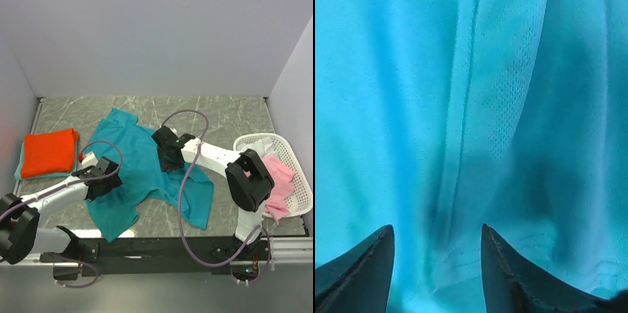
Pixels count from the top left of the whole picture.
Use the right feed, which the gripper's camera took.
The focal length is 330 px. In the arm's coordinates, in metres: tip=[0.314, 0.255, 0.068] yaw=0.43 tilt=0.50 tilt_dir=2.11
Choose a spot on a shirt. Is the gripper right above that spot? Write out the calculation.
Shirt: at (462, 145)
Spot straight below the gripper: (443, 198)
Error right in the image ≈ 0.010 m
Error up in the image ≈ 0.032 m
Image right, in the arm's axes = (cos(yaw), sin(yaw)) = (cos(0.43), sin(0.43)) = (0.909, 0.417)
Image up, in the arm's axes = (-sin(yaw), cos(yaw)) = (-0.417, 0.909)
Move = error right × image right + error up × image up = 0.010 × (0.909, 0.417) + 0.032 × (-0.417, 0.909) = (-0.004, 0.033) m
New position = tip + move = (0.314, 0.255) + (-0.004, 0.033) = (0.310, 0.288) m
Distance to move = √((-0.004)² + 0.033²) = 0.033 m
Lined up (within 0.02 m)? 0.033 ≥ 0.02, so no
